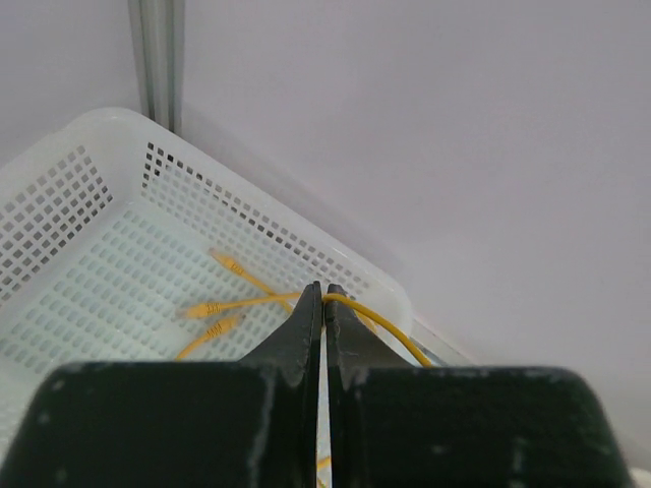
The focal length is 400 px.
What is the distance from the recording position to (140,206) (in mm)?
421

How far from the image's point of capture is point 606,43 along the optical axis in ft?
0.643

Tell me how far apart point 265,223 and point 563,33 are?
0.273 m

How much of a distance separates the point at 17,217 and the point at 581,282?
1.489 feet

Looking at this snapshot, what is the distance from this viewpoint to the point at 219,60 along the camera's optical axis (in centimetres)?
34.8

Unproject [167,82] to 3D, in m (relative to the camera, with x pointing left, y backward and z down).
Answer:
(0.159, -0.388, -0.161)

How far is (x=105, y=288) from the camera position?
38.0cm

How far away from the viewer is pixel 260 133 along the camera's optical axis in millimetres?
391

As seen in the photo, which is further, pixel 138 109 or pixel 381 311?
pixel 138 109

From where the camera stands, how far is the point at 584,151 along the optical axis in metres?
0.240

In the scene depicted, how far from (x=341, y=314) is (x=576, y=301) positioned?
302 mm

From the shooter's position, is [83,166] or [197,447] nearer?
[197,447]

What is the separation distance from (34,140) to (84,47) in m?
0.088

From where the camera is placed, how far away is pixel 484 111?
10.00 inches

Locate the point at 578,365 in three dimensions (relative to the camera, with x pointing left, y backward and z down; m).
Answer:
(-0.248, -0.392, 0.118)

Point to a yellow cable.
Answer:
(376, 317)

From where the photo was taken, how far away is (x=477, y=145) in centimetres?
27.5

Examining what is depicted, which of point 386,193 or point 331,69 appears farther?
point 386,193
